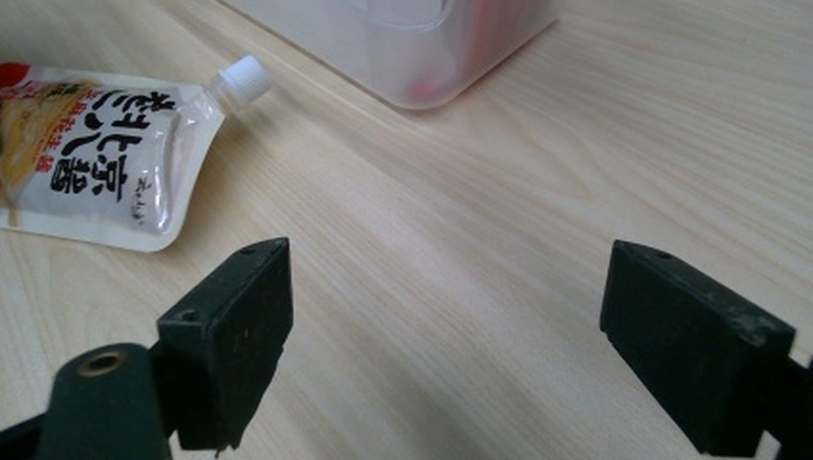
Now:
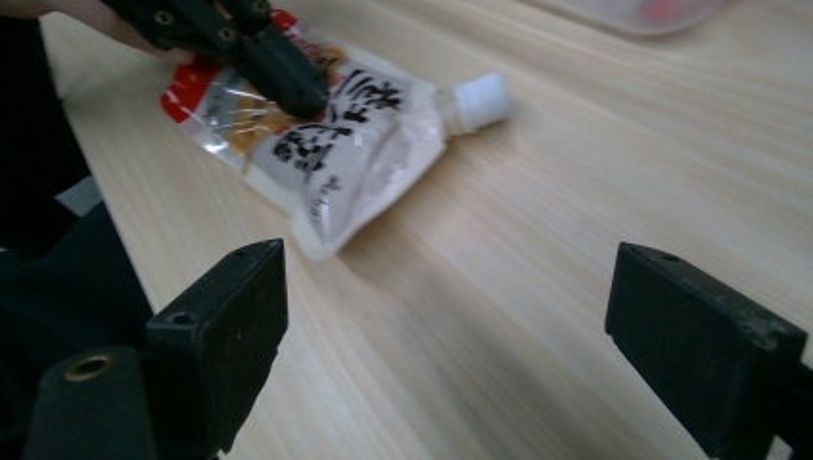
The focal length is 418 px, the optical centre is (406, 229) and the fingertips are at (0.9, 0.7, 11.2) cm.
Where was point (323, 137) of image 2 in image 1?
[110, 152]
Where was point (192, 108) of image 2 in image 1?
out of view
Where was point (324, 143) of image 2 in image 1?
[117, 157]
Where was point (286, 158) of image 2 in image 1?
[79, 188]
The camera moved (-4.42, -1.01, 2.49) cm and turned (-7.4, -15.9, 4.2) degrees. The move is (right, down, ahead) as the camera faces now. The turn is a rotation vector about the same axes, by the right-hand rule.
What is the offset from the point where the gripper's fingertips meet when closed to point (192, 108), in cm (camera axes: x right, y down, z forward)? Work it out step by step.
Same point in image 1: out of view, so can't triangulate
Depth ≈ 20.0 cm
Right of the camera = (x - centre x) × depth / focal length = (192 - 406) × 20.0 / 418 = -10.2 cm
Down from the camera = (y - centre y) × depth / focal length = (108 - 229) × 20.0 / 418 = -5.8 cm
From the fingertips = (right, down, depth) - fingertips = (-10.2, -5.8, 20.0) - (0.9, 0.7, 11.2) = (-11.1, -6.5, 8.8) cm
Between the fingers? no
